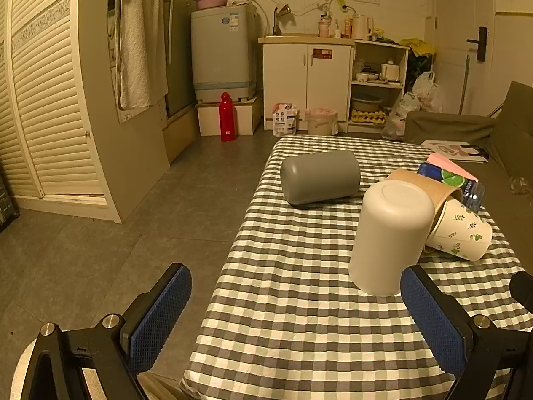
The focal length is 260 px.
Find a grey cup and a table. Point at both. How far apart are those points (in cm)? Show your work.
Grey cup: pixel (319, 177), depth ≈ 34.6 cm
Table: pixel (305, 326), depth ≈ 21.1 cm
Offset in the image plane ≈ 14.3 cm
Depth offset = 34.6 - 21.1 = 13.5 cm
Total distance = √(offset in the image plane² + depth offset²) = √(14.3² + 13.5²) = 19.7 cm
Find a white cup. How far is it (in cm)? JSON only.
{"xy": [391, 238], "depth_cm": 20.3}
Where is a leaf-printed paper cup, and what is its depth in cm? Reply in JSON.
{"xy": [460, 235], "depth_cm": 24.6}
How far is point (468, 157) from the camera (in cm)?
102.8
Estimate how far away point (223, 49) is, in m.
1.722
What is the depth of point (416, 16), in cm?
188.0
